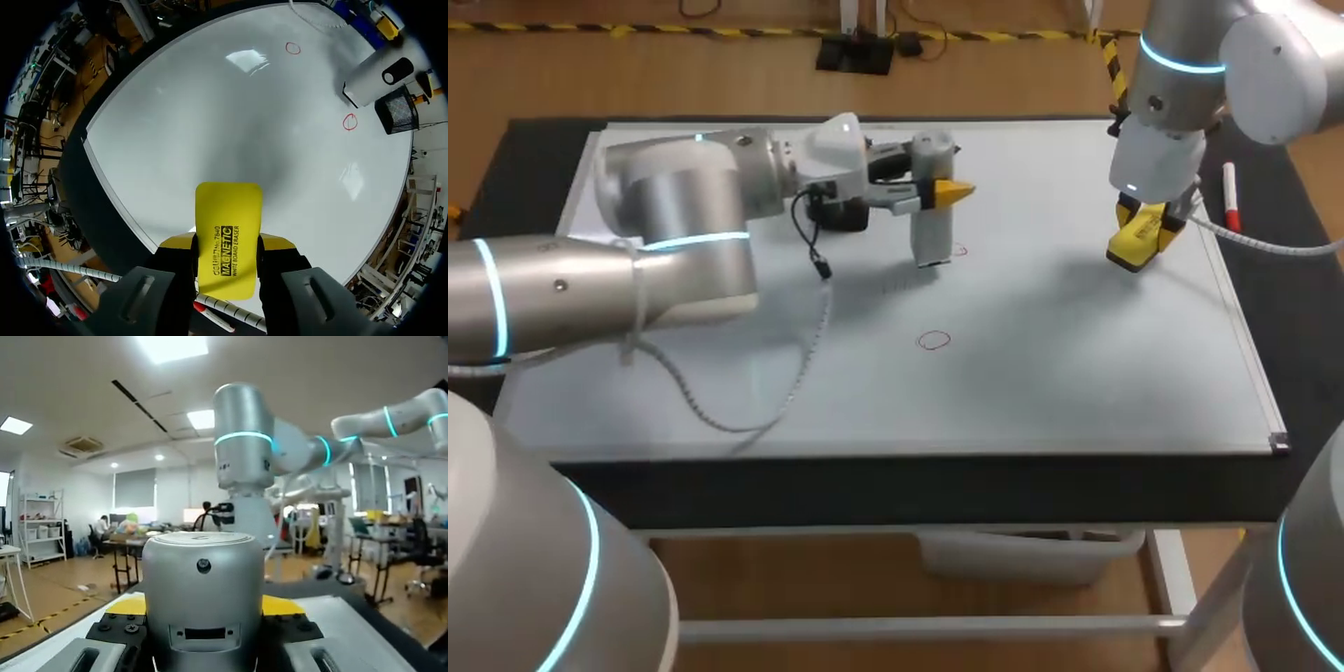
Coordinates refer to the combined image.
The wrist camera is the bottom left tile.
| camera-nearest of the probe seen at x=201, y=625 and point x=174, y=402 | probe seen at x=201, y=625 |
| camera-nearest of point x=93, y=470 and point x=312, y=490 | point x=312, y=490 |
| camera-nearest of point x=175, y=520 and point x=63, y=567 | point x=63, y=567 |
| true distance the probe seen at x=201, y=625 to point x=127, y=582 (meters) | 2.6 |
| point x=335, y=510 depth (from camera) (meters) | 2.0 |
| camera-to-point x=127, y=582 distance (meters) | 2.1 |
